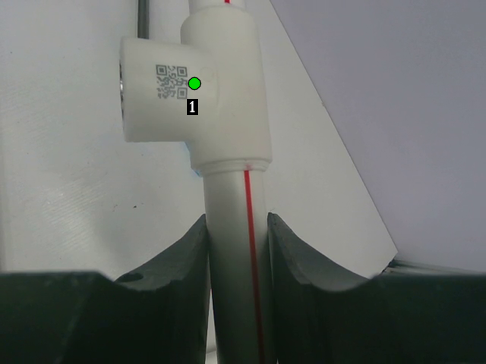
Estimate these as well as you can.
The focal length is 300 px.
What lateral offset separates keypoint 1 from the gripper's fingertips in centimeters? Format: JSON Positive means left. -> {"left_cm": 1.5}
